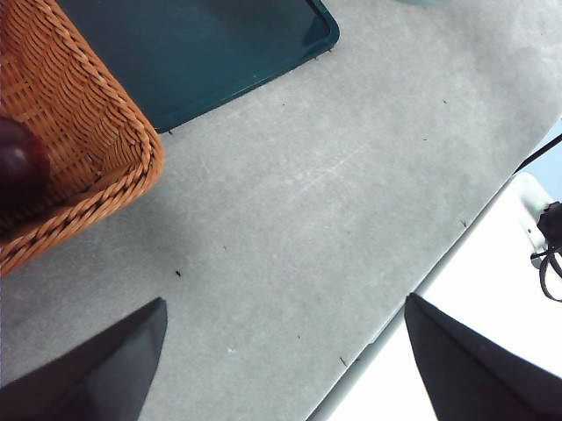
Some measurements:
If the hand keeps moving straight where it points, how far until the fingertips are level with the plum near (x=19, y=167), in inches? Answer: 5.1 inches
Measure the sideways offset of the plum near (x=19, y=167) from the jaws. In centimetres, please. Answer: left by 16.3 centimetres
